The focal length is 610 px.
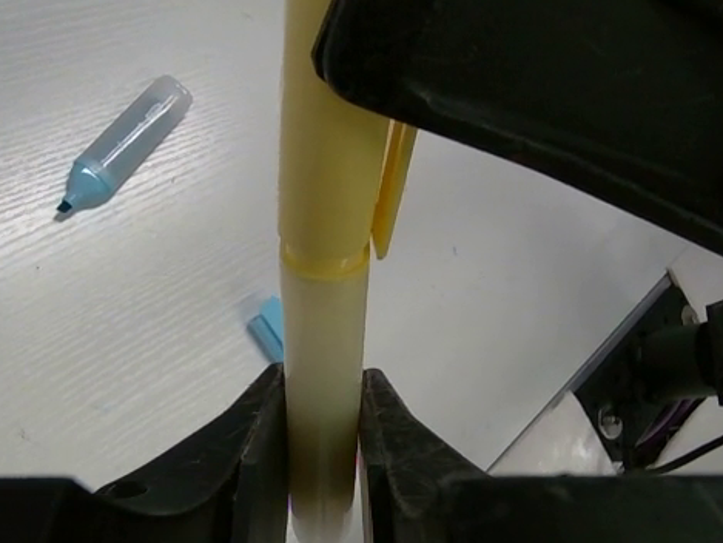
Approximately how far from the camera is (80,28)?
0.333m

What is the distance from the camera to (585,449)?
0.474 meters

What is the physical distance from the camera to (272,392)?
118mm

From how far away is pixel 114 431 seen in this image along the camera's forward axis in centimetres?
29.2

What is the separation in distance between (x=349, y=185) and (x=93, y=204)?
268 mm

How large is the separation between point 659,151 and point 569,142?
0.039 ft

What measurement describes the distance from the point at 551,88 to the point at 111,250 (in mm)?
289

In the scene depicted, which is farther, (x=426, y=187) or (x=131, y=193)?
(x=426, y=187)

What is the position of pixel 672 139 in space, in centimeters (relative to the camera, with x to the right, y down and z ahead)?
(3.7, -1.6, 7.3)

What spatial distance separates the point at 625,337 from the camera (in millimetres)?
531

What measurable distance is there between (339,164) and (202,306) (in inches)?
10.59

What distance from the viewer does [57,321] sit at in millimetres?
291

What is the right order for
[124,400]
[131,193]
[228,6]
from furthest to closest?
[228,6]
[131,193]
[124,400]

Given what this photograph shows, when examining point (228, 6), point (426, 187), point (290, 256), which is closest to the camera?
point (290, 256)

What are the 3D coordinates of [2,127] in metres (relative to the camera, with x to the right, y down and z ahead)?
(-0.179, -0.071, 0.299)

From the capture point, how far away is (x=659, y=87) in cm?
6.9

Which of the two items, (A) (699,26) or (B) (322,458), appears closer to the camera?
(A) (699,26)

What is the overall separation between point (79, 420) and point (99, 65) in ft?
0.629

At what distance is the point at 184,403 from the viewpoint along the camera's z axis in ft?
1.032

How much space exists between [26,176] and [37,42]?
0.247ft

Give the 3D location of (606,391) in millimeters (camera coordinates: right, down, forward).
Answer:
(205, 100, 500)

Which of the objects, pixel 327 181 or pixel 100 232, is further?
pixel 100 232

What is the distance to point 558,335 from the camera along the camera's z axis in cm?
49.3
